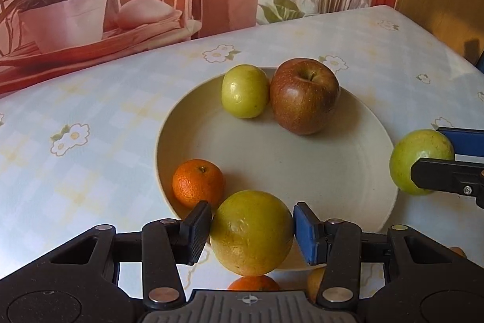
### If the arm drove the camera straight at either of the yellow-green orange at (253,224) or the tangerine at (198,180) at the same speed, which would leave less time to stop before impact?
the yellow-green orange

### Would the yellow-green orange at (253,224) need a longer hook than the green apple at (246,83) to pull it in to the camera?
no

